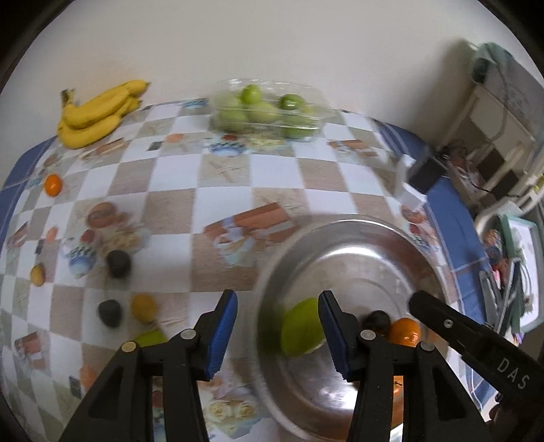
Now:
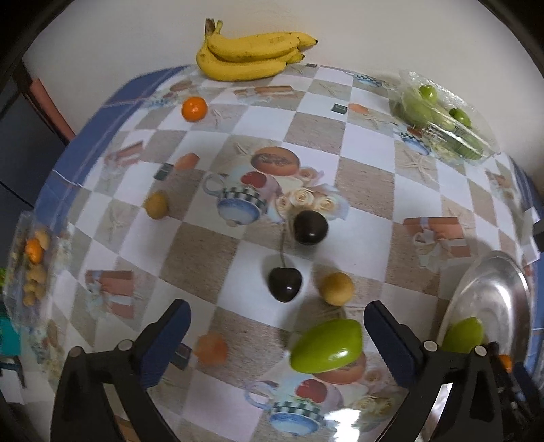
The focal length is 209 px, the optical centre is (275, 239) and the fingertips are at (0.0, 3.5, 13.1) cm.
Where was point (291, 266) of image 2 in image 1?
[109, 299]
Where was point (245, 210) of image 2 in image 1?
[83, 263]
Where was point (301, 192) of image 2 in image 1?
[116, 236]
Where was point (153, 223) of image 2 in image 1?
[39, 290]
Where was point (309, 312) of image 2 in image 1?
[134, 333]
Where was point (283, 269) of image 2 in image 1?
[104, 302]
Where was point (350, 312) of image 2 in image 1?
[165, 326]
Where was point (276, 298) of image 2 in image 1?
[109, 326]
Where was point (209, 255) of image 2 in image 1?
[71, 305]
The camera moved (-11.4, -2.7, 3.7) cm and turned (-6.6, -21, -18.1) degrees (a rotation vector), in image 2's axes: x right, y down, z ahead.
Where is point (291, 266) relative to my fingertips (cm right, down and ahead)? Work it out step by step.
Match in image 1: (109, 299)
Lens distortion: too large to triangulate
Estimated depth ~ 17.3 cm
Right of the camera = (x - centre x) * depth / focal length = (291 - 275) * 17.3 / 209 = 1.3 cm
Down from the camera = (y - centre y) * depth / focal length = (266 - 239) * 17.3 / 209 = 2.2 cm
From the fingertips = (right, down, depth) - fingertips = (1.3, 2.2, 17.3) - (0.0, 3.5, 13.1) = (1.3, -1.3, 4.2) cm
Between the fingers? no
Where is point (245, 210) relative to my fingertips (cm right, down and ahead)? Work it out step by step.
Match in image 1: (83, 263)
Lens distortion: too large to triangulate
Estimated depth ~ 19.2 cm
Right of the camera = (x - centre x) * depth / focal length = (245 - 275) * 19.2 / 209 = -2.8 cm
Down from the camera = (y - centre y) * depth / focal length = (210 - 239) * 19.2 / 209 = -2.7 cm
From the fingertips = (right, down, depth) - fingertips = (-2.8, -2.7, 19.2) - (0.0, 3.5, 13.1) = (-2.8, -6.2, 6.1) cm
Between the fingers? no
